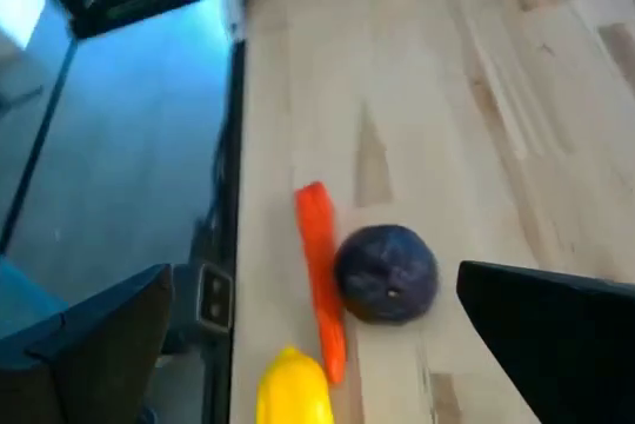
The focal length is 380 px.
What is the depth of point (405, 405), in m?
0.238
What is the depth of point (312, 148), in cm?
35.2
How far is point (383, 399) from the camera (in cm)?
24.2
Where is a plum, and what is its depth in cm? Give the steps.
Location: (387, 273)
Edge pixels: (334, 274), (438, 274)
Apparent size = 438 − 334 = 104 px
True size ≈ 6.2 cm
Depth = focal length × true size / apparent size = 380 × 6.2 / 104 = 22.7 cm
